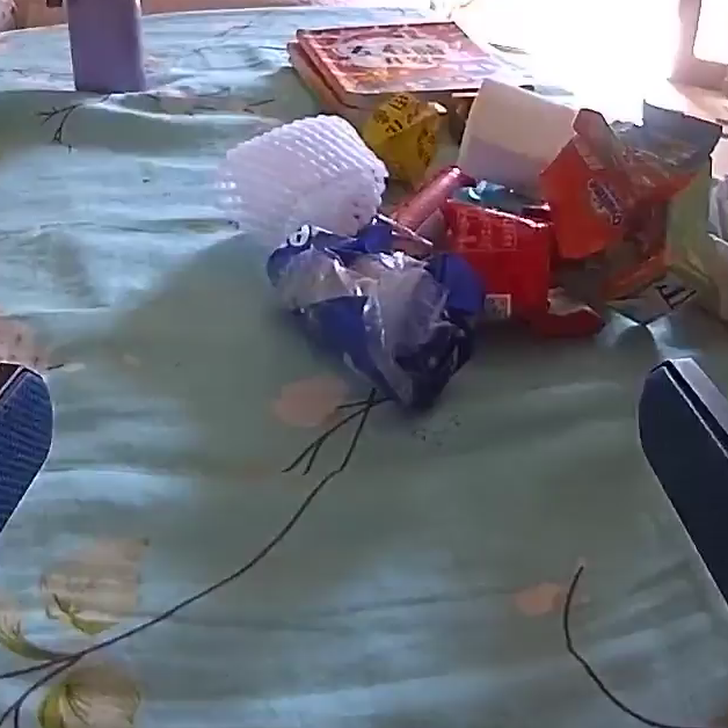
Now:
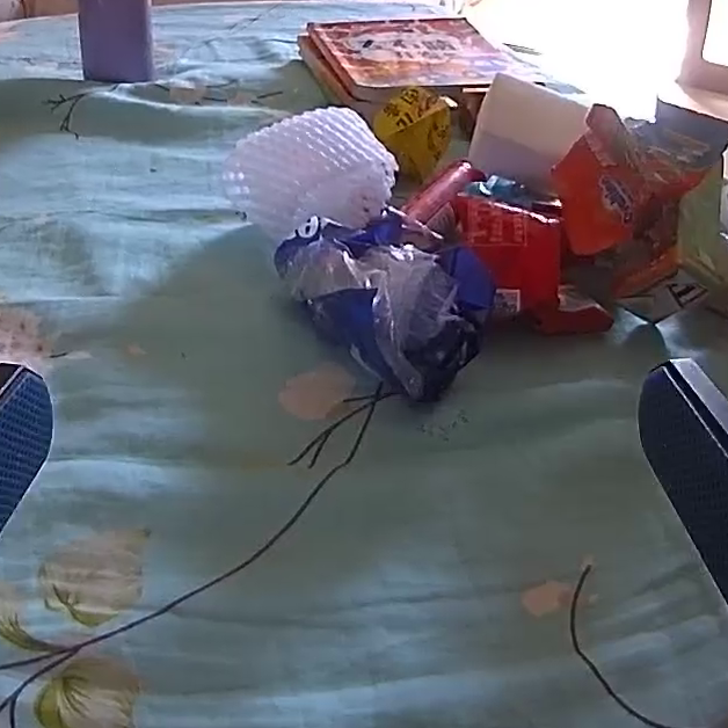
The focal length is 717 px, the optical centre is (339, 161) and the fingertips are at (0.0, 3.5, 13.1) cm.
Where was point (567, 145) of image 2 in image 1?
[555, 149]
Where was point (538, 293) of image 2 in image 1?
[528, 298]
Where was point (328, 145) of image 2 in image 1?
[318, 153]
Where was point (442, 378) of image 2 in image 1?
[434, 384]
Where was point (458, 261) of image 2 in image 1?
[447, 267]
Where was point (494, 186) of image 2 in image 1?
[483, 191]
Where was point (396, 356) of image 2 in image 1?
[387, 362]
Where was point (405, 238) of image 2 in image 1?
[395, 245]
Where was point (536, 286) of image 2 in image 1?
[526, 291]
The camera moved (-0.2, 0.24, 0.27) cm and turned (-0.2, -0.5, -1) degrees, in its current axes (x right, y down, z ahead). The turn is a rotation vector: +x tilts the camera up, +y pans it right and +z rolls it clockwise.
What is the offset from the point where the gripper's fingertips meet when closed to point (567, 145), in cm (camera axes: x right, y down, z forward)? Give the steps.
Same point in image 1: (555, 149)
Lens distortion: small
With the camera's turn undone = (555, 149) rotated by (0.2, 0.5, 1) degrees = (562, 150)
Shift in x = 562 - 567 = -5 px, too small to triangulate
Depth ≈ 34.5 cm
Right of the camera ≈ 11.4 cm
Down from the camera ≈ -0.8 cm
Offset = (right, down, depth) - fingertips = (11.4, -0.8, 34.5) - (0.0, 3.5, 13.1) = (11.4, -4.3, 21.4) cm
Would closing now pinch that exact spot? no
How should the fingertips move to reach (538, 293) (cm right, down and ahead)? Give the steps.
Same point in image 1: (528, 298)
Lens distortion: small
With the camera's turn undone = (528, 298) rotated by (0.2, 0.5, 1) degrees = (532, 299)
Shift in x = 532 - 538 = -6 px, too small to triangulate
Depth ≈ 28.8 cm
Right of the camera ≈ 8.3 cm
Down from the camera ≈ 5.5 cm
Offset = (right, down, depth) - fingertips = (8.3, 5.5, 28.8) - (0.0, 3.5, 13.1) = (8.3, 2.0, 15.7) cm
Would closing now pinch that exact spot? no
